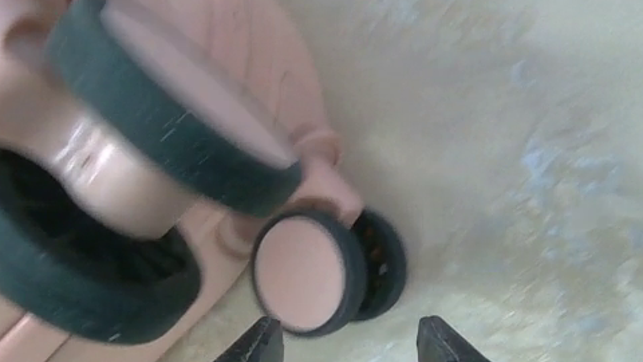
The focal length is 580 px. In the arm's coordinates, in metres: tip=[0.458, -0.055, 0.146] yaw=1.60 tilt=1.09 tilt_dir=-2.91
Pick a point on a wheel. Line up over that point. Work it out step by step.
Wheel: at (107, 283)
Spot straight below the gripper: (454, 357)
Offset right in the image ~ -0.026 m
Offset up in the image ~ 0.008 m
Image right, in the arm's axes = (cos(yaw), sin(yaw)) = (cos(1.60), sin(1.60)) = (-0.029, 1.000)
Image up, in the arm's axes = (-sin(yaw), cos(yaw)) = (-1.000, -0.029)
Move = offset right * image right + offset up * image up = -0.026 * (-0.029, 1.000) + 0.008 * (-1.000, -0.029) = (-0.007, -0.026) m
Goal = tip + move = (0.458, -0.055) + (-0.007, -0.026) = (0.451, -0.081) m
Distance to move = sqrt((-0.007)**2 + (-0.026)**2) = 0.027 m
Lined up to begin with (within 0.02 m)? 0.027 >= 0.02, so no
